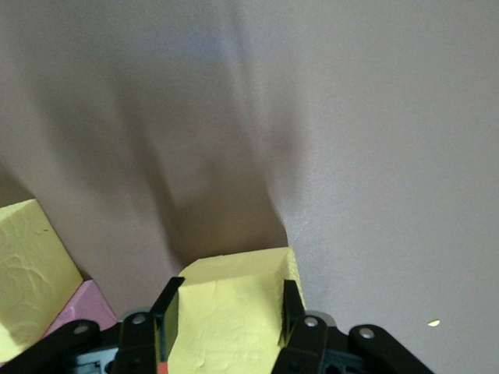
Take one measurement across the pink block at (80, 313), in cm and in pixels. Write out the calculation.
Real size ≈ 4.5 cm
Edges: (44, 336), (105, 299)
Size in the image = √((105 - 44)² + (336 - 299)²) = 71 px
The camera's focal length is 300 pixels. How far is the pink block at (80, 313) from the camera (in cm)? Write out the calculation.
Distance = focal length · real size / size in the image = 300 · 4.5 / 71 = 19.0 cm
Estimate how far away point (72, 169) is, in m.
0.176
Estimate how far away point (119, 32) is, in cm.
15.2
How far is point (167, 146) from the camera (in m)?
0.173
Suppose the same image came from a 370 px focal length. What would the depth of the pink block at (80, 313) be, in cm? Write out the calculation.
Distance = focal length · real size / size in the image = 370 · 4.5 / 71 = 23.5 cm
